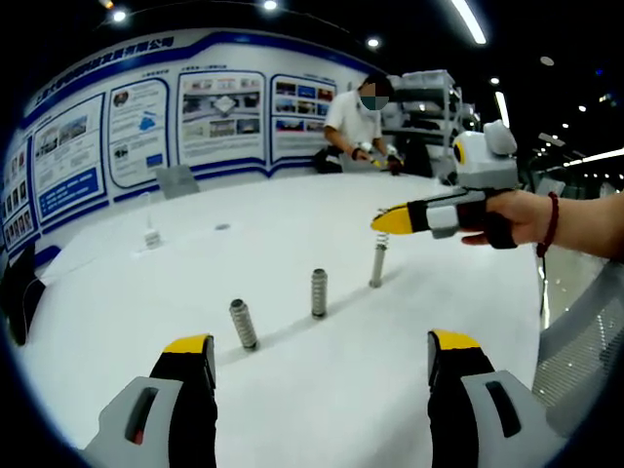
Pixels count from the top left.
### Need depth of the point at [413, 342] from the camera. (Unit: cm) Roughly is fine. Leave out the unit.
17

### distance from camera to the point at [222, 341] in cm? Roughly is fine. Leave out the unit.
17

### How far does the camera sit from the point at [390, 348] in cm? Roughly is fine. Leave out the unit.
17

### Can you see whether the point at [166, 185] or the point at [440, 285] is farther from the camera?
point at [166, 185]

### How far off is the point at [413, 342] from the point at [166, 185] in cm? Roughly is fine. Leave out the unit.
143

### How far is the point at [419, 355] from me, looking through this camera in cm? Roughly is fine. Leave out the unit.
16

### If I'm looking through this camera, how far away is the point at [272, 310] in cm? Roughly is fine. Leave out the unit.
22

